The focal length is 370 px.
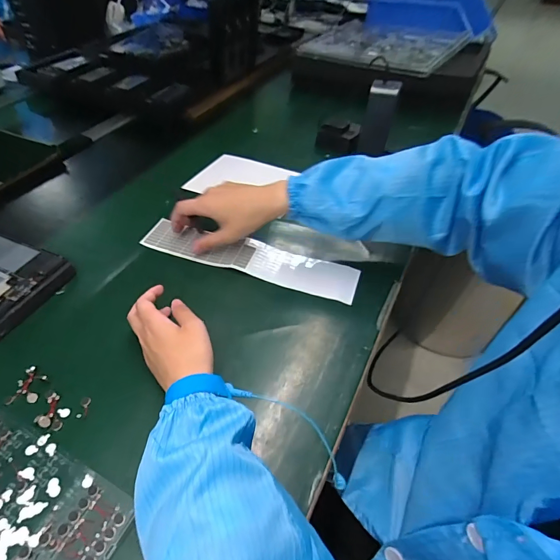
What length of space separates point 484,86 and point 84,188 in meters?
1.88

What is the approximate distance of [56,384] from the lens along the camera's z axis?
35.9 centimetres

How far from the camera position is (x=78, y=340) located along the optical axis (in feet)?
1.31

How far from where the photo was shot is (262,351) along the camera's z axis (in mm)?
429

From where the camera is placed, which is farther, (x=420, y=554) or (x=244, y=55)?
(x=244, y=55)

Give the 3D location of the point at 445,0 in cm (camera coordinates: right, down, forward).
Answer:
(44.3, -76.4, 117.0)

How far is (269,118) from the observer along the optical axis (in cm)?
112.4

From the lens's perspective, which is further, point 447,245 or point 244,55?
point 244,55

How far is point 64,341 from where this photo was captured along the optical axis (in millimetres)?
394

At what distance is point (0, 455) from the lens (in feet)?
0.99

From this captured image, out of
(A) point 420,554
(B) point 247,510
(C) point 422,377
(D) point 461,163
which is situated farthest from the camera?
(C) point 422,377

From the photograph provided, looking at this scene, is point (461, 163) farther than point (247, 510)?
Yes

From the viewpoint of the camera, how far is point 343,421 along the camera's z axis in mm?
377

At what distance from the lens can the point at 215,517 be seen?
9.11 inches

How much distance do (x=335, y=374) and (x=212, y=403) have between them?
6.51 inches

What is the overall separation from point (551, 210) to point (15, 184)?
30.70 inches

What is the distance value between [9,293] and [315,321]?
0.39 meters

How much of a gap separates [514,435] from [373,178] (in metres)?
0.31

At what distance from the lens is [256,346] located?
43.3 centimetres

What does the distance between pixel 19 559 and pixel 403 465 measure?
0.44 m

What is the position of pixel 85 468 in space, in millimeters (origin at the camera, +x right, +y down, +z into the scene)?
(-181, 176, 303)

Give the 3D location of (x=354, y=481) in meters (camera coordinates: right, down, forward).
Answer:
(0.096, 0.269, 0.481)

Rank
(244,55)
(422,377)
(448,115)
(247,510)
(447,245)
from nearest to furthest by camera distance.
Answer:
1. (247,510)
2. (447,245)
3. (448,115)
4. (244,55)
5. (422,377)
